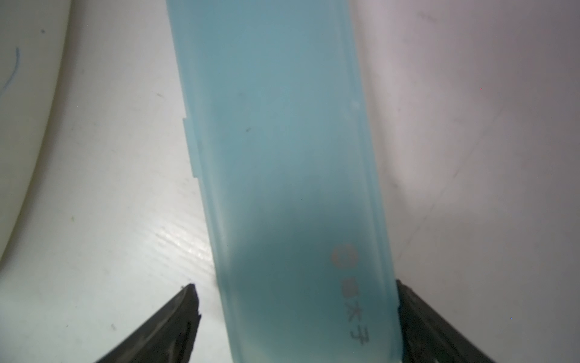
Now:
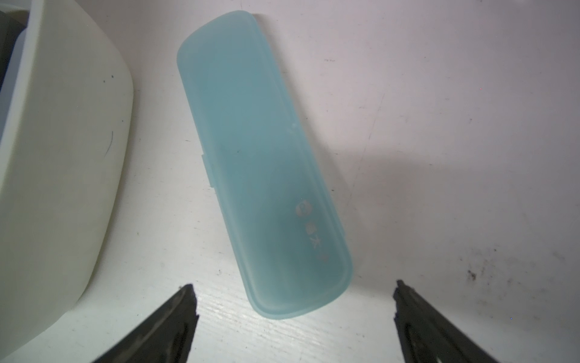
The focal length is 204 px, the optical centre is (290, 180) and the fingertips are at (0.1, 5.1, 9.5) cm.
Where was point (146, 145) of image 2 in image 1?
[92, 85]
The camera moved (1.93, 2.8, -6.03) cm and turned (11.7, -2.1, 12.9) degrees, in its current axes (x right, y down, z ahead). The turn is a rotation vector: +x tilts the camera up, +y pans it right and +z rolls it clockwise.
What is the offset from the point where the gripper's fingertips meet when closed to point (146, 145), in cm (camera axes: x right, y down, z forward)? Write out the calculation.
In image 1: (92, 85)
Lens distortion: small
With the camera's turn undone = (92, 85) rotated by (-11.7, 2.1, -12.9) degrees = (105, 175)
Shift in x = 105 - 146 = -41 px
Pixels from centre = 105 - 290 = -185 px
Depth = (focal length * move right - pixels from centre * move ahead) / shift = (204 * 1.93 - (-185) * (-6.03)) / (-41) = (393.72 - 1115.55) / (-41) = -721.83 / (-41) = 17.6 cm
Right of the camera: about -12.5 cm
Down from the camera: about -2.8 cm
Offset = (right, down, depth) - fingertips = (-12.5, -2.8, 17.6) - (0.1, 5.1, 9.5) = (-12.6, -7.9, 8.1) cm
If I closed now, would that point be between the fingertips? no
